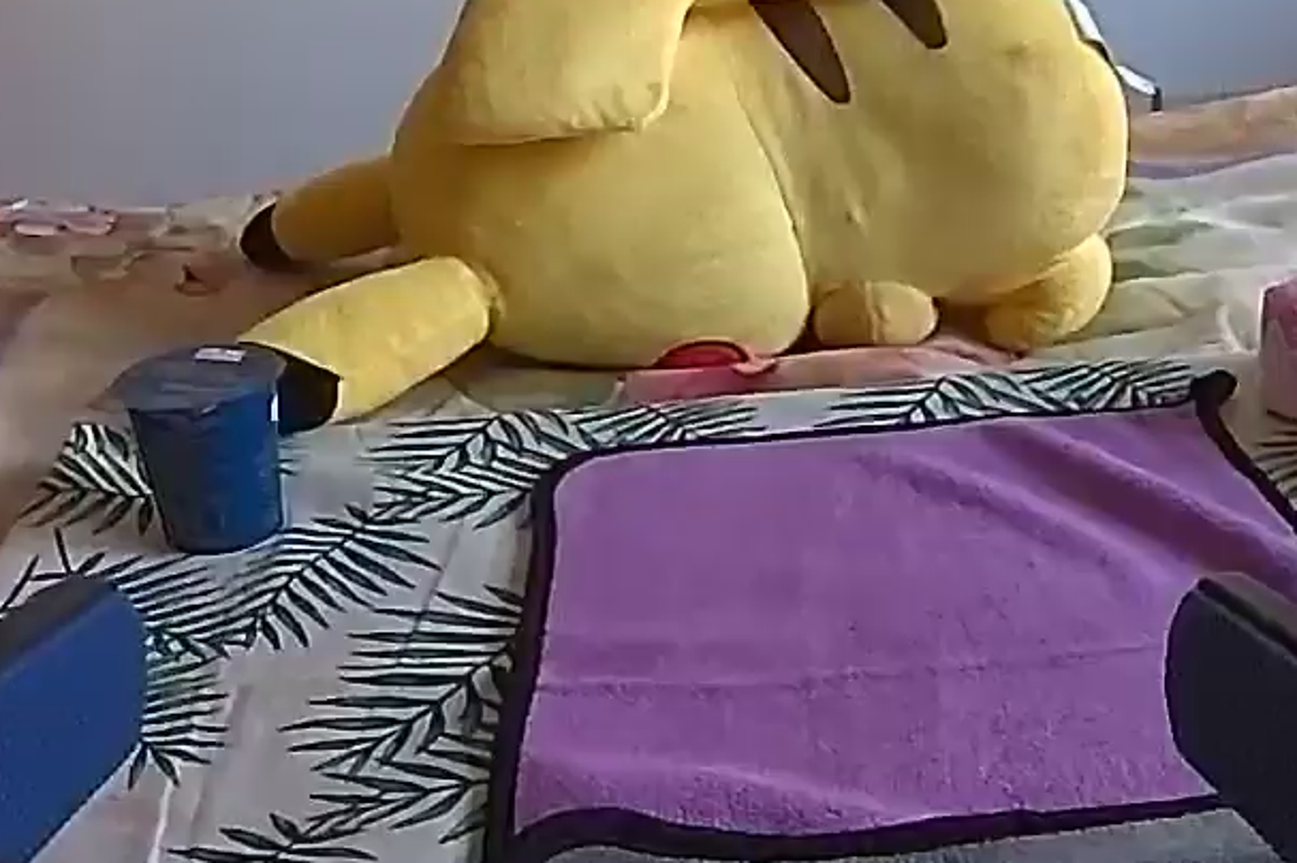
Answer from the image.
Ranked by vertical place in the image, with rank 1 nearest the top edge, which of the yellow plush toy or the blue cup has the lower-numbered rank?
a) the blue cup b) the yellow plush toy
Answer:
b) the yellow plush toy
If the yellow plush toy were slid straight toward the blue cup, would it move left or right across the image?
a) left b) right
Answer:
a) left
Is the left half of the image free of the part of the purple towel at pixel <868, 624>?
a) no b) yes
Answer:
b) yes
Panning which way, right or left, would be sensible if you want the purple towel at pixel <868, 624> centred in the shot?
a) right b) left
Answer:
a) right
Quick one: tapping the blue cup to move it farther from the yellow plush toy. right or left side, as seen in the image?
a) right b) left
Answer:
a) right
